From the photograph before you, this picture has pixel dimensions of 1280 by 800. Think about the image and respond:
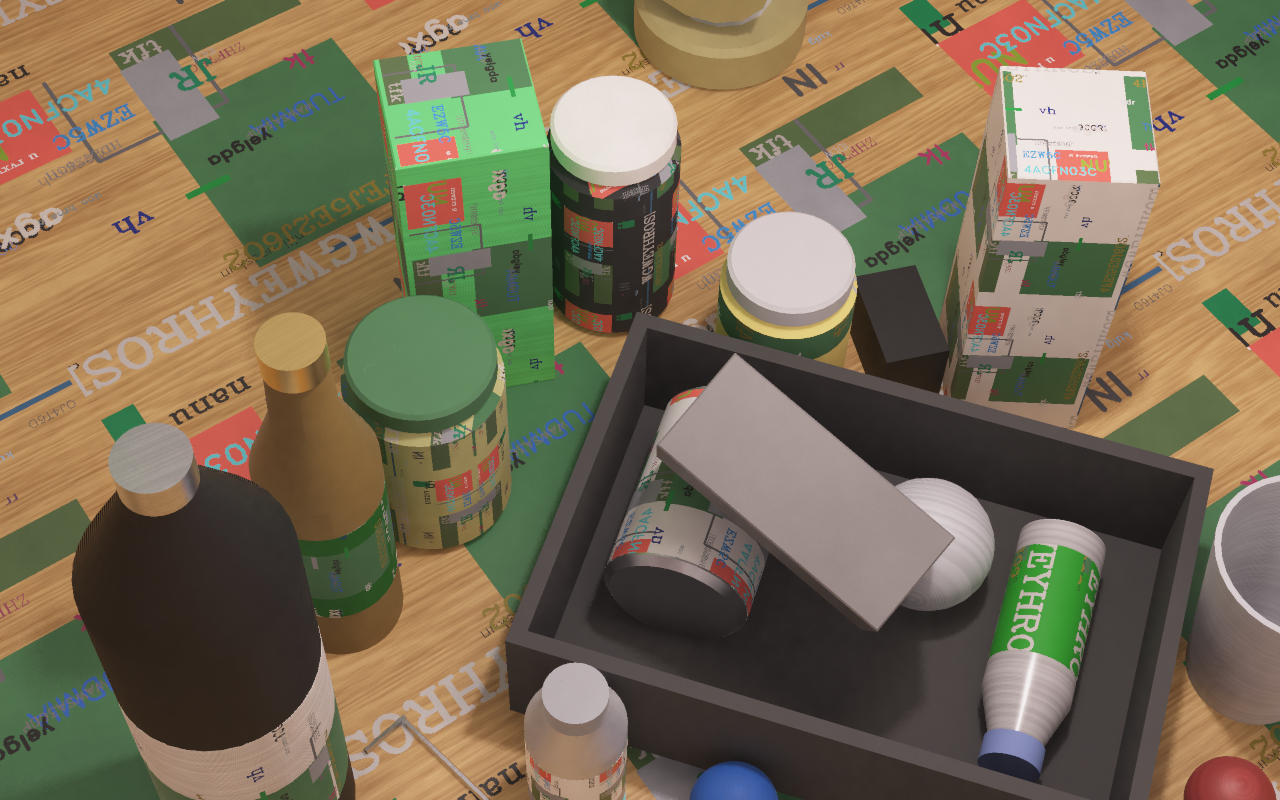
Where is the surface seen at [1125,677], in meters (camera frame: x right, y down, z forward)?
(0.244, 0.139, 1.047)

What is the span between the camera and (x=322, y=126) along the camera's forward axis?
4.071ft

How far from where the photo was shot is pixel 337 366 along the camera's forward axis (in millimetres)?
1146

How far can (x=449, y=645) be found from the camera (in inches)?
41.45

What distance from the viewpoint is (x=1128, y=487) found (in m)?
1.053

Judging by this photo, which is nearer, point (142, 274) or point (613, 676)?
point (613, 676)

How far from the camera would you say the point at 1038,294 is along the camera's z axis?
1033 mm

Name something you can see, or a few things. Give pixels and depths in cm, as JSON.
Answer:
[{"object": "jar", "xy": [433, 416], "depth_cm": 98.1}, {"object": "bottle", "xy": [209, 630], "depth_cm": 78.3}]

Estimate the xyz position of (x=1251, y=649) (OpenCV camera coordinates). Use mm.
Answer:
(283, 116, 966)

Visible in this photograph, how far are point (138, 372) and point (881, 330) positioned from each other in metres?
0.405

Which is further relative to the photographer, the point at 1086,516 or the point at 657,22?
the point at 657,22

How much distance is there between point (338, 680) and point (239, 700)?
22.0 centimetres

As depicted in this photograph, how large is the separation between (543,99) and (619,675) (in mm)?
428

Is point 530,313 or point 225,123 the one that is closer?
point 530,313

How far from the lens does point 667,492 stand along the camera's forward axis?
102.0 cm

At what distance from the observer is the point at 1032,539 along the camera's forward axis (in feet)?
3.437

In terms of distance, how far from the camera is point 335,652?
1047mm

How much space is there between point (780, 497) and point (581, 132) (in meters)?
0.231
